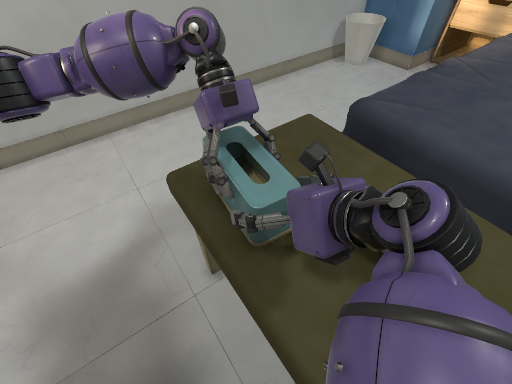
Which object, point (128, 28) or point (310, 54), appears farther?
point (310, 54)

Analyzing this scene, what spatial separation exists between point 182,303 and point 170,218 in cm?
36.2

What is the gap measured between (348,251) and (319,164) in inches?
4.73

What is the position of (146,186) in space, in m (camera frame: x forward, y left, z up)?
(1.202, 0.506, 0.025)

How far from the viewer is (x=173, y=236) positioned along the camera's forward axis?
3.319 feet

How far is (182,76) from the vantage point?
1.560 metres

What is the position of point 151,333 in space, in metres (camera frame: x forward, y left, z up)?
(0.778, 0.312, -0.423)

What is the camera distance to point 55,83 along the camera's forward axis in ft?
1.369

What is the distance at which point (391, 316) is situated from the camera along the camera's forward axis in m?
0.156

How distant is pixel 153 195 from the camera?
3.815ft

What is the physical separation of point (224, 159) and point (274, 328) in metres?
0.284

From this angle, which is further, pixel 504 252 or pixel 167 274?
pixel 167 274

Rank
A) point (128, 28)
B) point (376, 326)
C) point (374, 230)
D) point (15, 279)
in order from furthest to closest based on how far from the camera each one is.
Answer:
point (15, 279)
point (128, 28)
point (374, 230)
point (376, 326)

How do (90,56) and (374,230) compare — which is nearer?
(374,230)

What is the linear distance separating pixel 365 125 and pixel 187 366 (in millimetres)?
843

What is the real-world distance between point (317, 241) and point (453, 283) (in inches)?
5.28

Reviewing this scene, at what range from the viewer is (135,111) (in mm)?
1515

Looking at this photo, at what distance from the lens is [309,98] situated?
173.8 cm

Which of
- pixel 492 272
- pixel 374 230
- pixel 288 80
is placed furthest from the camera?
pixel 288 80

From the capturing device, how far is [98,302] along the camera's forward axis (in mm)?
844

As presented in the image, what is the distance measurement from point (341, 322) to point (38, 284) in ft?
3.576

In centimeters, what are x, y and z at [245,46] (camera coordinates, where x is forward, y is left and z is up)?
(167.9, 6.8, 93.9)

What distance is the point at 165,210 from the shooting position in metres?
1.102
